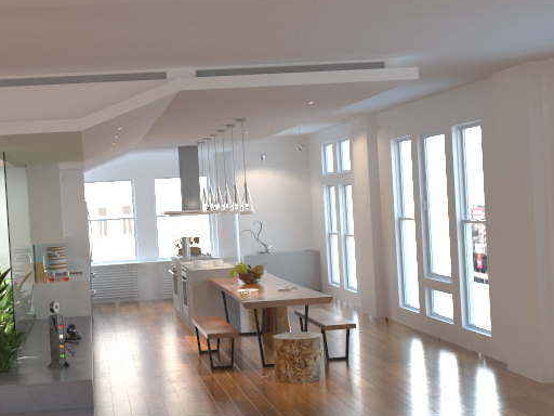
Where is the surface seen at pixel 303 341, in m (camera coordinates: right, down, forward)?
(0.24, 1.22, 8.78)

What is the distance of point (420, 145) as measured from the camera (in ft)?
37.5

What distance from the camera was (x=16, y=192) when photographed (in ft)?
32.1

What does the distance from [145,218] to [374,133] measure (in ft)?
17.7

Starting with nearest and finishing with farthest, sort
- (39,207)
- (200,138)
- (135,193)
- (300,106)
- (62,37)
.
(62,37) → (300,106) → (39,207) → (200,138) → (135,193)

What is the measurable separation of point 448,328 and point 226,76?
16.1ft

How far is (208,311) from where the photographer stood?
1213cm

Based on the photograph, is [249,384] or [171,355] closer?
[249,384]

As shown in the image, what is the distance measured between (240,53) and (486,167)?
3.75m

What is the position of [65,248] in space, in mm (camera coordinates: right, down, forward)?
(-3130, 601, 13994)

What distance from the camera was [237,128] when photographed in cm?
1130

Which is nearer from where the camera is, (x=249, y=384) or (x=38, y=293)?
(x=249, y=384)

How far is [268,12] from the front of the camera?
5.21m

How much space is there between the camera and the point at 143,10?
193 inches

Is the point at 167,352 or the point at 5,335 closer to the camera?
the point at 5,335

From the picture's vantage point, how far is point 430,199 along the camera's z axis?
11.3 m

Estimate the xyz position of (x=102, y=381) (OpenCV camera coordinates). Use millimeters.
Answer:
(-1699, 1693, 9216)

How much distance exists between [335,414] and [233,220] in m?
9.70

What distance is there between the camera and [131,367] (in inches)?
391

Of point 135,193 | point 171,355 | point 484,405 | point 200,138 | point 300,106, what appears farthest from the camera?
point 135,193

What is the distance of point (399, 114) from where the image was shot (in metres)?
12.0

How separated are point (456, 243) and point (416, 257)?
5.03ft

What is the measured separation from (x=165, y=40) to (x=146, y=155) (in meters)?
10.6
